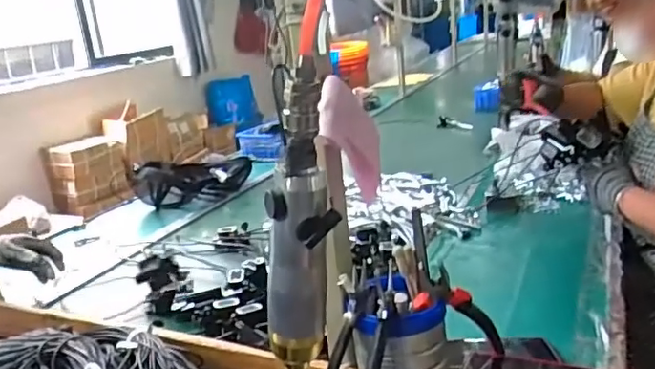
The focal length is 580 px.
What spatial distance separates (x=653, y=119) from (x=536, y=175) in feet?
1.10

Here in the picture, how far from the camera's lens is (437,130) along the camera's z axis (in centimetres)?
232.0

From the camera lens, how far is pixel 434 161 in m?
2.35

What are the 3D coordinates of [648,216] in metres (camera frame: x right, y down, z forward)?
(0.538, 0.055, 1.011)

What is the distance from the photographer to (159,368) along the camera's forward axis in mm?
667

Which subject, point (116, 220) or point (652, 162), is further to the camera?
point (116, 220)

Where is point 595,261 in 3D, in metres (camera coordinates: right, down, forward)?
(0.461, 0.134, 1.031)

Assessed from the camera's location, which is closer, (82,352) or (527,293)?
(82,352)

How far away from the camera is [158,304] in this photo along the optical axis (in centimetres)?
95.5

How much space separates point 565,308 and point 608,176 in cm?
37.0

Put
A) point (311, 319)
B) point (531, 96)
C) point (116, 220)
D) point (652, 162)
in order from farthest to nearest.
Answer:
point (116, 220), point (531, 96), point (652, 162), point (311, 319)

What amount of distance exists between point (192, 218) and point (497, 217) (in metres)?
0.75

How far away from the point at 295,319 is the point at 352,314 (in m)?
0.20

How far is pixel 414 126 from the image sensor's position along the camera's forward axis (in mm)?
2415

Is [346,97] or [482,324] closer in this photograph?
[346,97]

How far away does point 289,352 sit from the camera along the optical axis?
41.1cm

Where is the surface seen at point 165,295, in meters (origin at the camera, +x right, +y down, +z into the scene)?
(-0.274, 0.188, 0.956)

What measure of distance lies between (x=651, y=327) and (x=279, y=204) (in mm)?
977

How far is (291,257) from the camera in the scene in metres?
0.38

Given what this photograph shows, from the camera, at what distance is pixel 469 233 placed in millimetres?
1210

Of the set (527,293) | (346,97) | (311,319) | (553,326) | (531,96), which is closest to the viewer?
(311,319)

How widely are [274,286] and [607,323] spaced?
24.02 inches

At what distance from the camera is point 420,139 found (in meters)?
2.40
